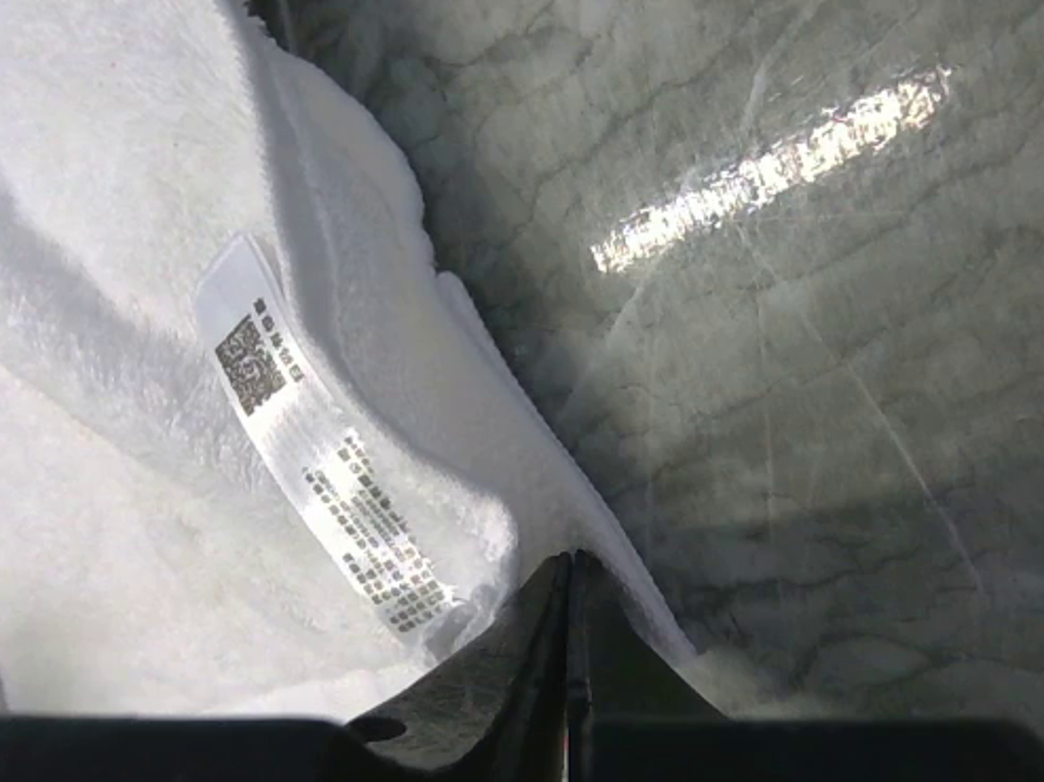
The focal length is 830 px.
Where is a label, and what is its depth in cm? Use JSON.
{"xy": [305, 438], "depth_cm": 16.7}
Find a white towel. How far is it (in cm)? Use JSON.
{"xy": [108, 123], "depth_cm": 17.3}
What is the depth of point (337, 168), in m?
0.144
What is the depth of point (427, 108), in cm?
13.8
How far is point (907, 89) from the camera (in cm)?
9.5
